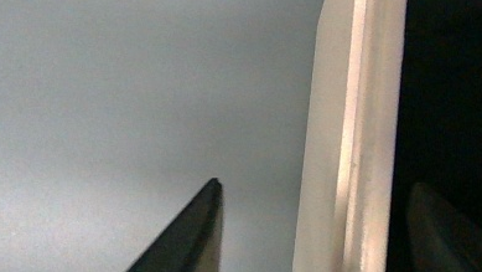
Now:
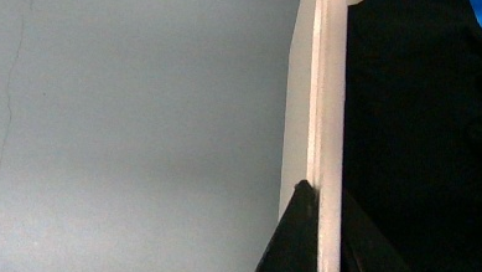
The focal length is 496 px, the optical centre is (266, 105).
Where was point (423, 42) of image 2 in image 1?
[456, 17]
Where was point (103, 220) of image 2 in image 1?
[90, 208]
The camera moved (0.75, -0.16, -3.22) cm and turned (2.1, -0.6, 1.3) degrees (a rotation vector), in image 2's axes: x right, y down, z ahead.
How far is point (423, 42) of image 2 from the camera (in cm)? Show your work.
In image 1: (456, 17)
Lens distortion: small
Corrected for the turn = (456, 17) rotated by (-2.1, 0.6, -1.3) degrees = (459, 31)
Parallax in x = 459 - 423 = 36 px
Pixels from centre = 459 - 266 = 193 px
Depth = (focal length * move right - pixels from centre * move ahead) / parallax = (496 * 0.75 - 193 * (-3.22)) / 36 = (372 - (-621.46)) / 36 = 993.46 / 36 = 27.6 cm
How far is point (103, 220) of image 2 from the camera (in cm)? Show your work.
In image 1: (90, 208)
Lens distortion: small
Corrected for the turn = (90, 208) rotated by (-2.1, 0.6, -1.3) degrees = (97, 231)
Parallax in y = 231 - 220 = 11 px
Pixels from centre = 231 - 105 = 126 px
Depth = (focal length * move down - pixels from centre * move ahead) / parallax = (496 * (-0.16) - 126 * (-3.22)) / 11 = (-79.36 - (-405.72)) / 11 = 326.36 / 11 = 29.7 cm
